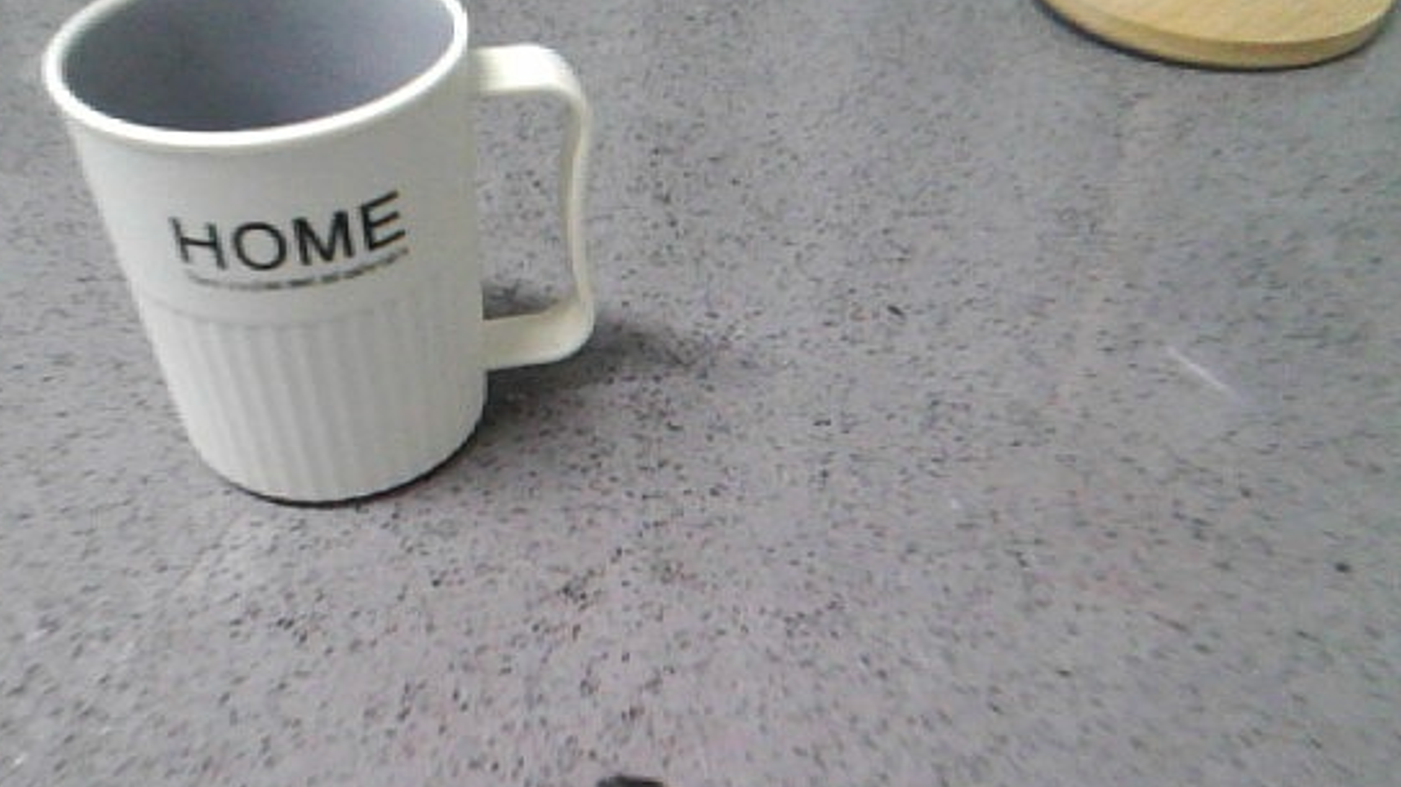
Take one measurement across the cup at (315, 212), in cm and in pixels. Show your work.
Actual size ≈ 9.6 cm
Edges: (130, 288), (587, 103)
Size in the image = √((587 − 130)² + (288 − 103)²) = 493 px
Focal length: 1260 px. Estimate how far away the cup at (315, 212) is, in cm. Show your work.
Depth = focal length × actual size ÷ size in the image = 1260 × 9.6 ÷ 493 = 24.5 cm
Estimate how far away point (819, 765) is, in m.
0.235
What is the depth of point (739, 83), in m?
0.429
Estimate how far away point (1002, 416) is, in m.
0.304
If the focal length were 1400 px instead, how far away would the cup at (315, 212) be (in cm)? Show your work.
Depth = focal length × actual size ÷ size in the image = 1400 × 9.6 ÷ 493 = 27.3 cm
